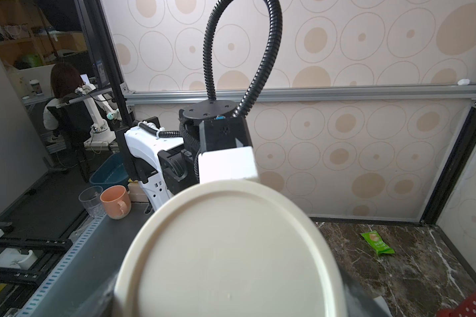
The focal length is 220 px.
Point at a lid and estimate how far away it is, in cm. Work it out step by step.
Location: (228, 277)
Endpoints: (122, 264), (336, 264)
Span in the image = 336 - 122 = 214 px
Real span: about 7.5 cm
Depth = focal length * real span / span in the image = 220 * 7.5 / 214 = 7.7 cm
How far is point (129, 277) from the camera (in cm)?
7.7
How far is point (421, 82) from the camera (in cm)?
59.7
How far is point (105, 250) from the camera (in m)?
0.748
